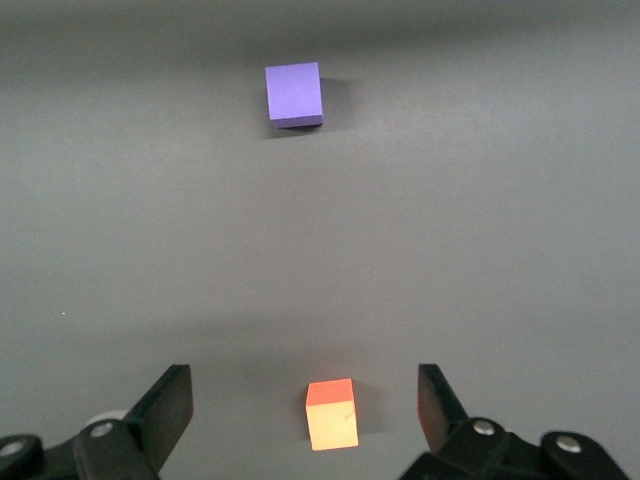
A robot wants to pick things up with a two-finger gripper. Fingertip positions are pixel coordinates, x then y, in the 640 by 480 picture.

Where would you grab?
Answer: [[302, 415], [362, 410]]

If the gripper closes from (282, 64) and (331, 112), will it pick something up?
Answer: Yes

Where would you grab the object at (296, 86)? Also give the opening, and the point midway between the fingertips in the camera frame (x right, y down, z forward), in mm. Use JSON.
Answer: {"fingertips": [[263, 102], [329, 95]], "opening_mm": 83, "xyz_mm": [-33, -178, 481]}

